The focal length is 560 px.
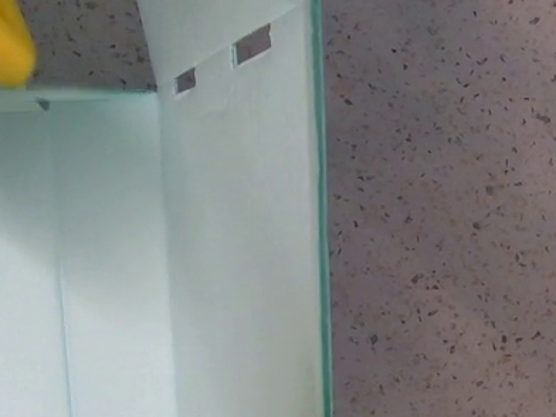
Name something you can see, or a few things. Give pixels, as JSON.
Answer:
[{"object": "upright panel", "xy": [241, 253]}]

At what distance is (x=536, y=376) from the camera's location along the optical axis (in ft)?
0.760

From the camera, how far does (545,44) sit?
0.255m

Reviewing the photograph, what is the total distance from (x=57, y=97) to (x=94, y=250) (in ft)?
0.180

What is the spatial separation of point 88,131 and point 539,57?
0.200 m

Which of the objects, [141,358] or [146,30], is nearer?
[141,358]

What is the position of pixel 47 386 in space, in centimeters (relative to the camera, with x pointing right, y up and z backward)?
(-7.9, -6.1, -19.2)

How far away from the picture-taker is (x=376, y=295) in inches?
9.04

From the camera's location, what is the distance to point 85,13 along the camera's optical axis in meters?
0.234

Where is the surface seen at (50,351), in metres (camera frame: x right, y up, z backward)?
(-0.078, -0.049, -0.193)

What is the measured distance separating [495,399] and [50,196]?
0.194 metres

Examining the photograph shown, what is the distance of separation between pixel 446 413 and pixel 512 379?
34 mm

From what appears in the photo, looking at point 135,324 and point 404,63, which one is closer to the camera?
point 135,324

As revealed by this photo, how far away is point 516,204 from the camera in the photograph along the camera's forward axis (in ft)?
0.795

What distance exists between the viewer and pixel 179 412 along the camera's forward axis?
0.616 ft

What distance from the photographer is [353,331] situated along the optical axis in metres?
0.226

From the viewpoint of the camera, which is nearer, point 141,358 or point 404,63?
point 141,358

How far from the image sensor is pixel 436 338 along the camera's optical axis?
0.753ft
